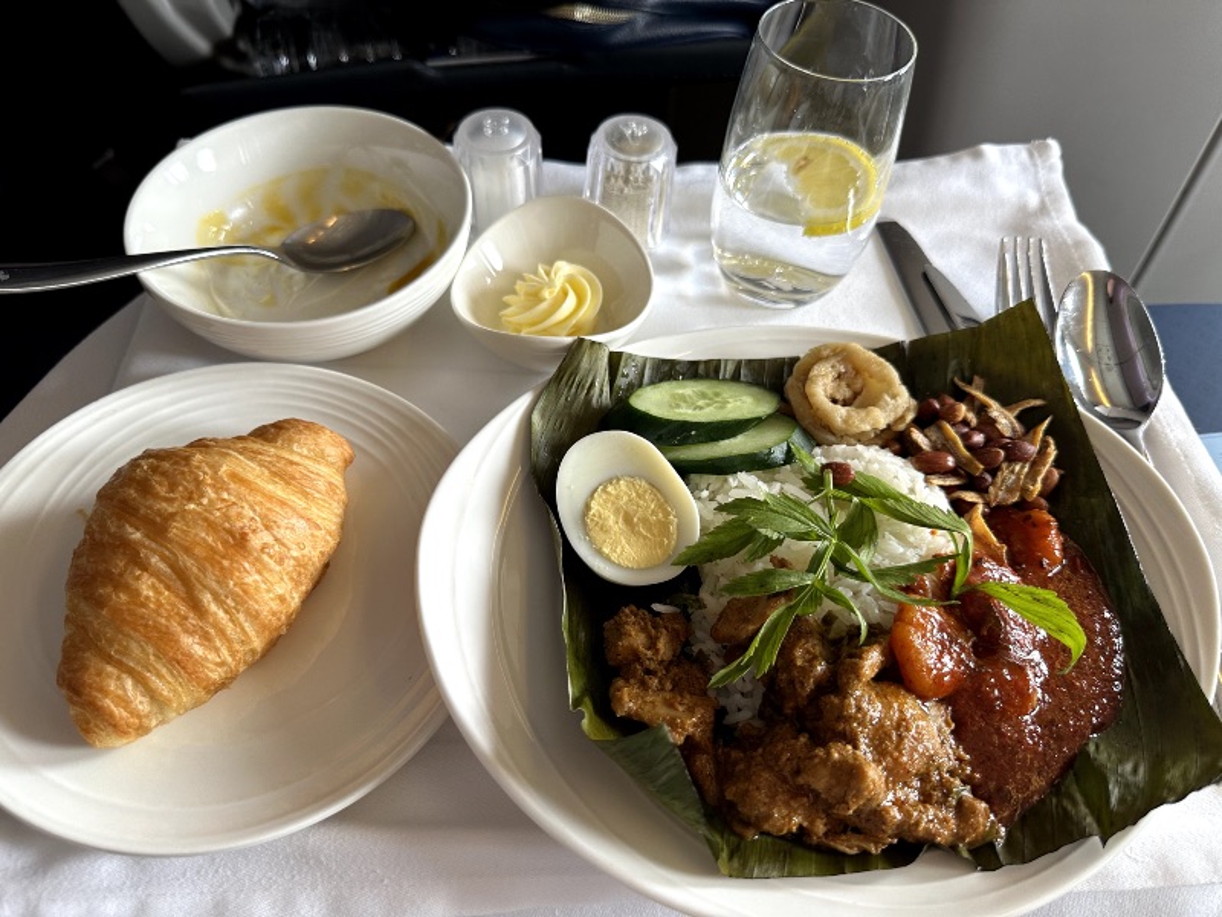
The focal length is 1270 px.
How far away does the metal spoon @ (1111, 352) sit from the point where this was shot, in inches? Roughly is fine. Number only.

18

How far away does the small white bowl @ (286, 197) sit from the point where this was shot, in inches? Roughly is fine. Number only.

19

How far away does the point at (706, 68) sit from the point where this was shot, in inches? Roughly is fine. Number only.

26

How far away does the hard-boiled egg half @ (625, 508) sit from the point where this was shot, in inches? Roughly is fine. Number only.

15

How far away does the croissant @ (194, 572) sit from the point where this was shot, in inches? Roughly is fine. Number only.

14

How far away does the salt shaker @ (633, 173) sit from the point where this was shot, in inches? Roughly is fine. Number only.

19

